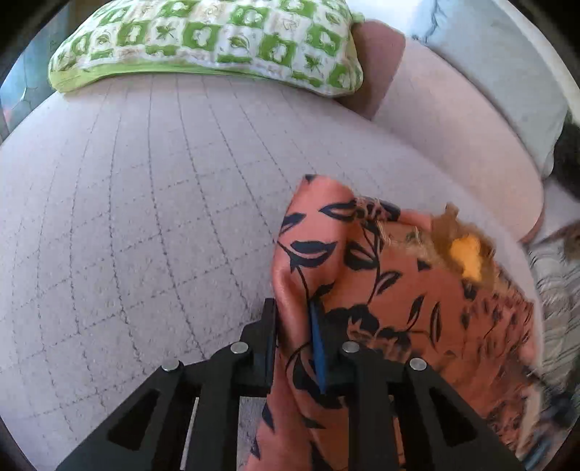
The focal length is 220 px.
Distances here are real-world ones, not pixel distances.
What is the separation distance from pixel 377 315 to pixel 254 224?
0.344ft

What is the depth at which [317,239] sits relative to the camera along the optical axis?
124mm

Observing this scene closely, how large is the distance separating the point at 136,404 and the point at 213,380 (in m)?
0.031

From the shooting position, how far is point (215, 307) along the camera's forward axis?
114mm

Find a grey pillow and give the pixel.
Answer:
(508, 65)

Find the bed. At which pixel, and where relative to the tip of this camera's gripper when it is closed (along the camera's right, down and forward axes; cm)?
[127,217], offset (-10.8, -5.3, -1.1)

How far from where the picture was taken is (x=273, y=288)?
115 mm

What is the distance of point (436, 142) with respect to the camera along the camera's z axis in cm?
38.2

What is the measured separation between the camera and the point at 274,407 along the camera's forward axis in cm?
8.8

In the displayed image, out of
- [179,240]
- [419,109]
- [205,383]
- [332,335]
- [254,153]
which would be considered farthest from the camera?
[419,109]

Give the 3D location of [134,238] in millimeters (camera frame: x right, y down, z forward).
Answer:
(-97, -5, 116)

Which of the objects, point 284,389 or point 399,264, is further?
point 399,264

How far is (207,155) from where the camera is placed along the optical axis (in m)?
0.168

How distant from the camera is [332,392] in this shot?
68 mm

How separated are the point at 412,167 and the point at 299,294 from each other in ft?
0.965

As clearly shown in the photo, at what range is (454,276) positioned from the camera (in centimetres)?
17.6

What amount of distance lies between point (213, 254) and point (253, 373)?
0.255ft

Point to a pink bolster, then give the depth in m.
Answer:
(453, 120), 0.337 m

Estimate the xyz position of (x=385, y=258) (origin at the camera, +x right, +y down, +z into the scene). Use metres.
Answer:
(0.075, 0.010, 0.161)
